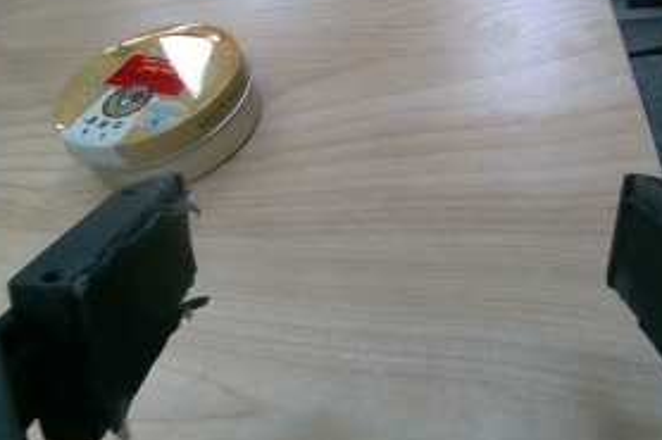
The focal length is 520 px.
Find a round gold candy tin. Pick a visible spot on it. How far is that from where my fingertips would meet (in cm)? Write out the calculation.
Where the fingertips would meet: pixel (399, 201), depth ≈ 11.2 cm
Round gold candy tin: pixel (158, 105), depth ≈ 17.2 cm
Ahead = object depth − fingertip depth = 17.2 − 11.2 = 6.0 cm
Right of the fingertips ≈ -7.5 cm
Down from the fingertips ≈ -2.8 cm
Total distance = √(ahead² + right² + down²) = √(6.0² + (-7.5)² + (-2.8)²) = 10.0 cm
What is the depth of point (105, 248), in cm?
6.9
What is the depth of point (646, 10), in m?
1.241
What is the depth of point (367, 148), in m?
0.173
